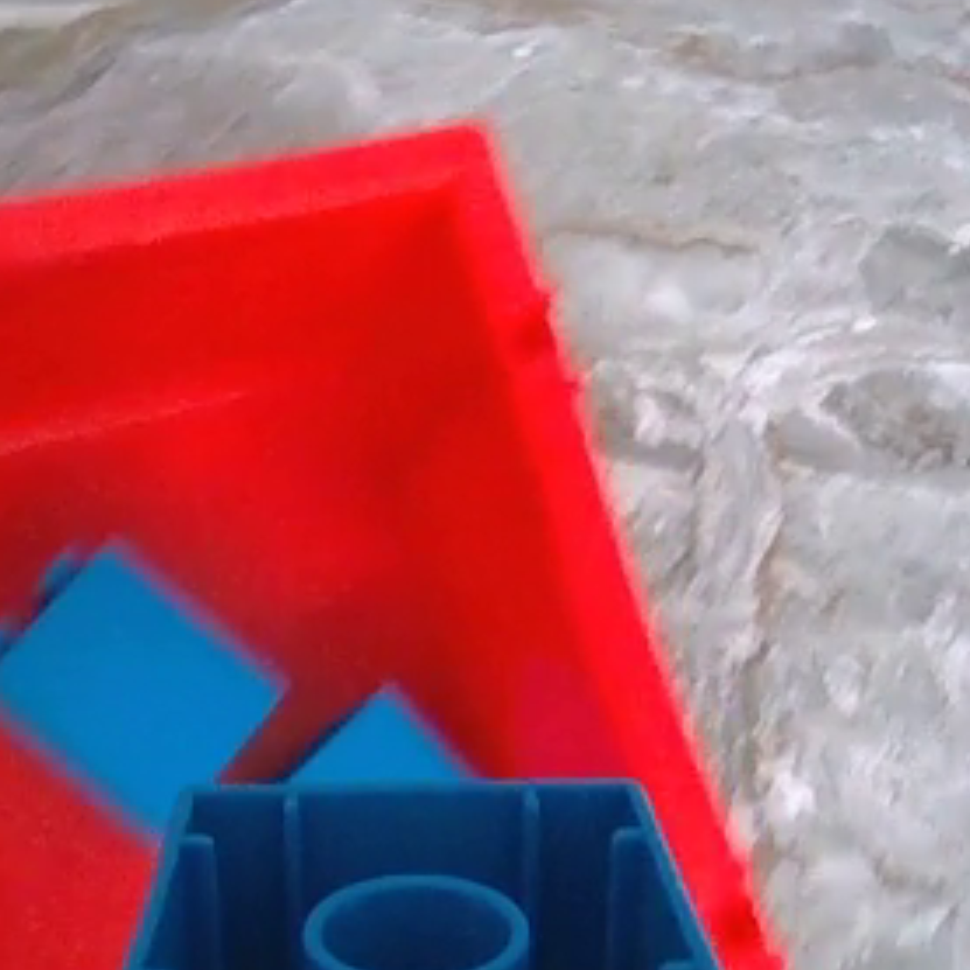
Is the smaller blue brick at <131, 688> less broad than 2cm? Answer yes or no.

No.

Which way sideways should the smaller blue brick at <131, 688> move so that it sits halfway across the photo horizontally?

Right.

